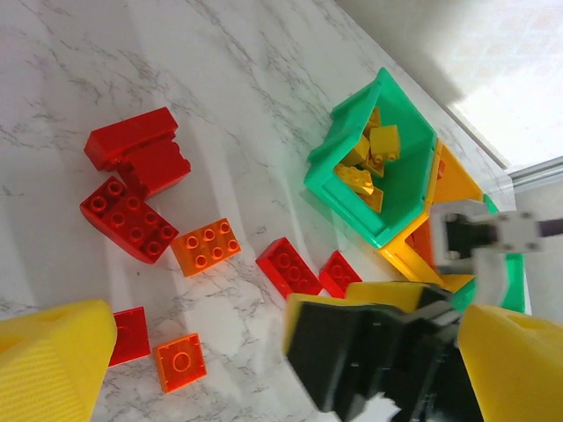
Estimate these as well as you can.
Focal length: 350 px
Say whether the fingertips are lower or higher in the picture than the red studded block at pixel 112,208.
Lower.

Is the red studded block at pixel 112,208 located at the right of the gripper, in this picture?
No.

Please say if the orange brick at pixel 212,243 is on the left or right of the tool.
Left.

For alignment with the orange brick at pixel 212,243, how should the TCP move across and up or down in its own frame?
5.9 centimetres to the left; 8.9 centimetres down.

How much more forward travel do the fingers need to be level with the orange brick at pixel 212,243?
Roughly 15.9 centimetres.

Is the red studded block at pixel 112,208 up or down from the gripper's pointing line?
Down.

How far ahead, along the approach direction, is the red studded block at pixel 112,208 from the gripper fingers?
Roughly 13.7 centimetres.

